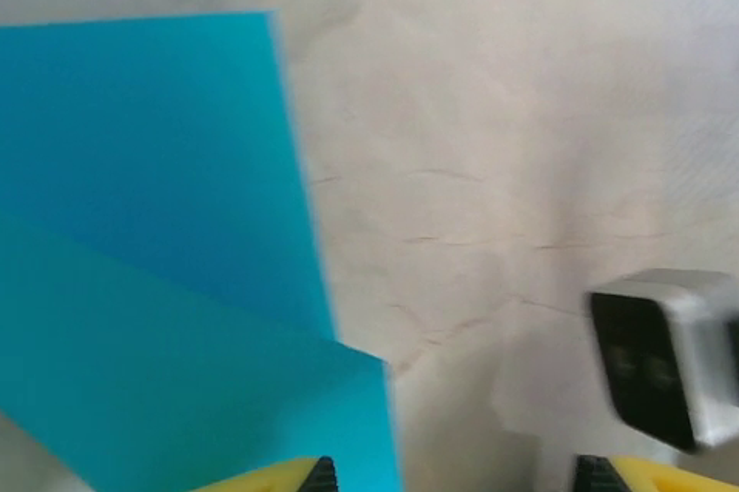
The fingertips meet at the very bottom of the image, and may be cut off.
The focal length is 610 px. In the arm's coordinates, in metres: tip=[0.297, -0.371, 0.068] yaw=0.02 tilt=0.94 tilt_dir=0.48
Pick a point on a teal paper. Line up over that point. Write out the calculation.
Teal paper: pixel (144, 275)
Where the gripper would land: (347, 446)
Offset right in the picture ≈ -0.026 m
Offset up in the picture ≈ 0.033 m
Picture right, in the arm's axes = (cos(yaw), sin(yaw)) = (cos(0.02), sin(0.02)) = (1.000, 0.020)
Picture up, in the arm's axes = (-sin(yaw), cos(yaw)) = (-0.020, 1.000)
Move = offset right × picture right + offset up × picture up = -0.026 × (1.000, 0.020) + 0.033 × (-0.020, 1.000) = (-0.027, 0.032) m
New position = tip + move = (0.297, -0.371) + (-0.027, 0.032) = (0.270, -0.339) m
Distance to move = √((-0.027)² + 0.032²) = 0.042 m
Lined up before moving (within 0.02 m)? 0.042 ≥ 0.02, so no
